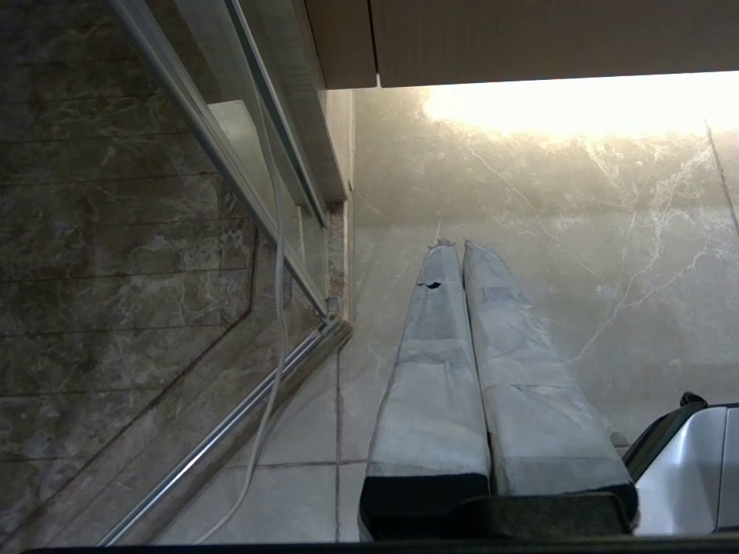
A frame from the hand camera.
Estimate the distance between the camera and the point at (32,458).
0.639 m
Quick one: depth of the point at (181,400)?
0.647 m
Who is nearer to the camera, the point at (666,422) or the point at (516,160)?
the point at (666,422)
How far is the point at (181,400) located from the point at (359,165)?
0.428 m
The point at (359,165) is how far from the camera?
0.801 m
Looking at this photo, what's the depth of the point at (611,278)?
0.683 m
